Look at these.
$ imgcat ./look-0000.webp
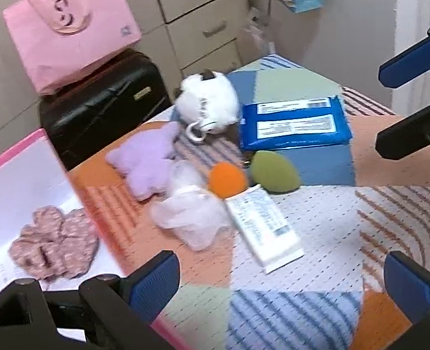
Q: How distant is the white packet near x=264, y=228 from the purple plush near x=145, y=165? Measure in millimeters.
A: 165 mm
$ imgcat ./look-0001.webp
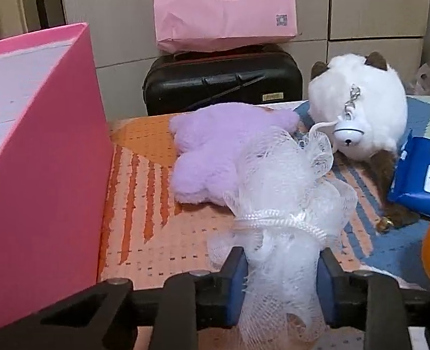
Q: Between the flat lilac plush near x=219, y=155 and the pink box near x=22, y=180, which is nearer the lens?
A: the pink box
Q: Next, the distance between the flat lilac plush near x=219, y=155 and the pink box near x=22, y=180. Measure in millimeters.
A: 138 mm
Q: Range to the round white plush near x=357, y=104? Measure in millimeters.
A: 237 mm
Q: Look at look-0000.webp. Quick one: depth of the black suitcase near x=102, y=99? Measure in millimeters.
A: 928 mm
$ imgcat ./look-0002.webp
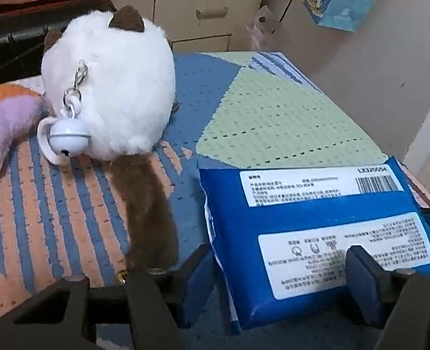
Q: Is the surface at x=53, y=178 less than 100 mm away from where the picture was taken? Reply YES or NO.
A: NO
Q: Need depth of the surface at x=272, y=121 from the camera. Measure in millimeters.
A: 254 mm
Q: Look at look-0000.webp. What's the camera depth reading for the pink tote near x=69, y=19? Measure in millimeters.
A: 866 mm
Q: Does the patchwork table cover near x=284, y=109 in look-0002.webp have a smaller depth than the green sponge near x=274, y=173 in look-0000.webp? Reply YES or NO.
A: YES
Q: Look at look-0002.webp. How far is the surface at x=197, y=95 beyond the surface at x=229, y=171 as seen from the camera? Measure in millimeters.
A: 85 mm
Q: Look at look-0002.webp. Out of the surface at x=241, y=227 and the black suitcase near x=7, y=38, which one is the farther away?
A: the black suitcase near x=7, y=38
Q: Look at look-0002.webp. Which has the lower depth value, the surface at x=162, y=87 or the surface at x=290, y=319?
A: the surface at x=290, y=319
